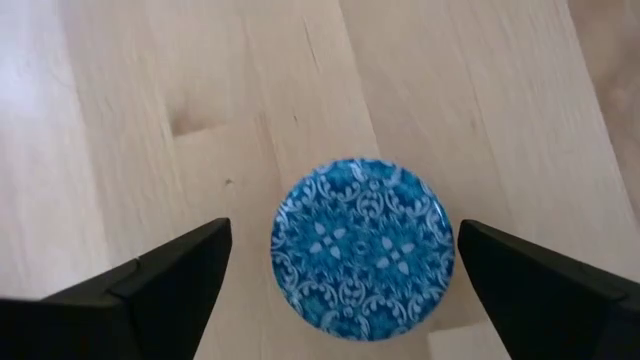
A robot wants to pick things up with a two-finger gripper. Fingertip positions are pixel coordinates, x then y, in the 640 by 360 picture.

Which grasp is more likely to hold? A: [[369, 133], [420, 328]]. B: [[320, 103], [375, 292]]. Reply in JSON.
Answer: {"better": "A", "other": "finger_hits_object"}

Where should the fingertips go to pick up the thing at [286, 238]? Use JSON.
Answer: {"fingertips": [[264, 234], [462, 237]]}

